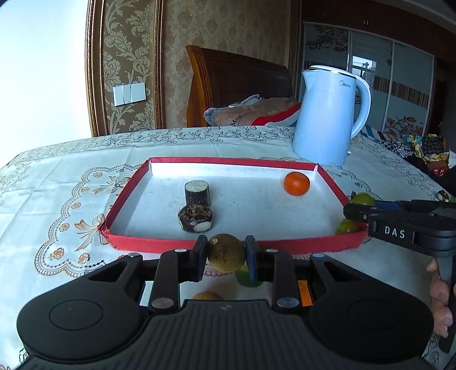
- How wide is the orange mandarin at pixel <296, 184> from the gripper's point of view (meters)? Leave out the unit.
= 0.046
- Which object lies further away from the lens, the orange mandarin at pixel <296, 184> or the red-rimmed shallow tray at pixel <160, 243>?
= orange mandarin
